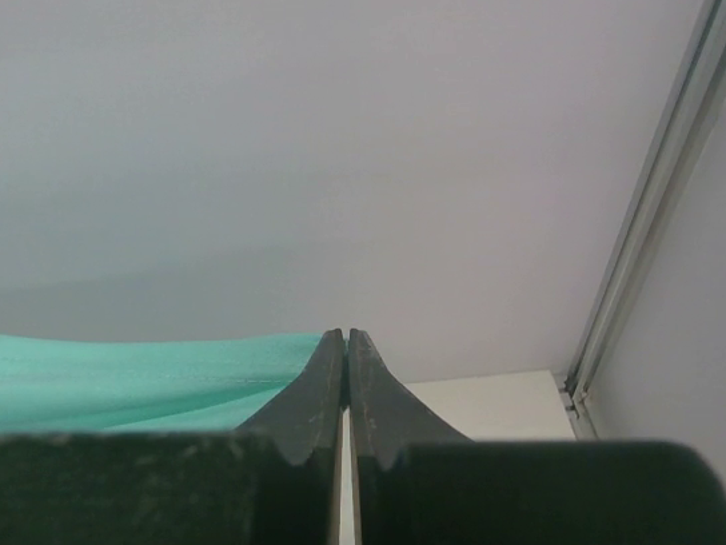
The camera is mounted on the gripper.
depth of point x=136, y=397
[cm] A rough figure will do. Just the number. 15
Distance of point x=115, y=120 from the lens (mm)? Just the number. 445
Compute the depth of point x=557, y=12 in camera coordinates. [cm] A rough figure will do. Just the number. 41
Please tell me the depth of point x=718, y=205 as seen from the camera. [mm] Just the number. 456
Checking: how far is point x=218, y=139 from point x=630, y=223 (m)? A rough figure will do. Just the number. 0.43
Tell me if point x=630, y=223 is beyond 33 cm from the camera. Yes
